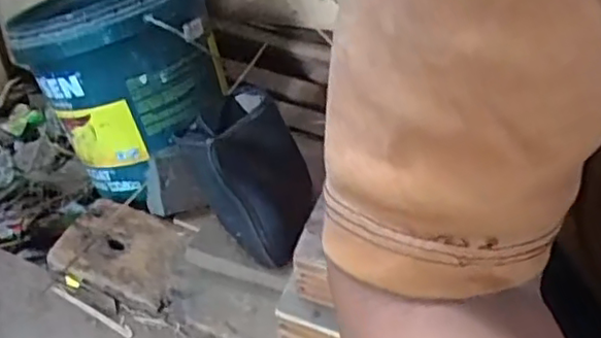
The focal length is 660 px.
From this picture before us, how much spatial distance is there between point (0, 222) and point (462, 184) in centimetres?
109.3

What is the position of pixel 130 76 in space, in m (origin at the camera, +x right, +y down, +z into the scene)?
(-0.233, -0.126, 0.889)

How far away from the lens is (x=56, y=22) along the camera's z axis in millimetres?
853

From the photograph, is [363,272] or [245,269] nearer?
[363,272]

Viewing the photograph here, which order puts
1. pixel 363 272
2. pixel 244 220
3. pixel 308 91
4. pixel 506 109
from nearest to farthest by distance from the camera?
pixel 506 109, pixel 363 272, pixel 244 220, pixel 308 91

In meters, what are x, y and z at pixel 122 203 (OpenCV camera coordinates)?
(-0.271, 0.052, 0.982)

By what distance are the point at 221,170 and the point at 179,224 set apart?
19.1 cm

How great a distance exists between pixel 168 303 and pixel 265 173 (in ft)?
0.742

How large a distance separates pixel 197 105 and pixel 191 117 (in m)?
0.021

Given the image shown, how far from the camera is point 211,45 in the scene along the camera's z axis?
95.7 centimetres

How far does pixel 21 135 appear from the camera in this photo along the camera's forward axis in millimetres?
1251

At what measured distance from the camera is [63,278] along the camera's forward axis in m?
0.902

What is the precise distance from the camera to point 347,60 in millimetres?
217

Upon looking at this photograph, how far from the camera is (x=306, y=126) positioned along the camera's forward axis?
3.615ft

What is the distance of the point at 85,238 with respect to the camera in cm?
92.6

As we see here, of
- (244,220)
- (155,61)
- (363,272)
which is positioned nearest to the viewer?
(363,272)

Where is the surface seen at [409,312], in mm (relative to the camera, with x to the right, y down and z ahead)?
(33, 43, 200)

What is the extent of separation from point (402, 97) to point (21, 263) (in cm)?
86.8

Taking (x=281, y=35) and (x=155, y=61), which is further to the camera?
(x=281, y=35)

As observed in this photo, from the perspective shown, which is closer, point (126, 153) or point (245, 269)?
point (245, 269)

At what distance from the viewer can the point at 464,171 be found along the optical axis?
188 mm

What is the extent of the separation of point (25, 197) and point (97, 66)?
0.407 meters

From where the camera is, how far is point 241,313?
0.867 metres
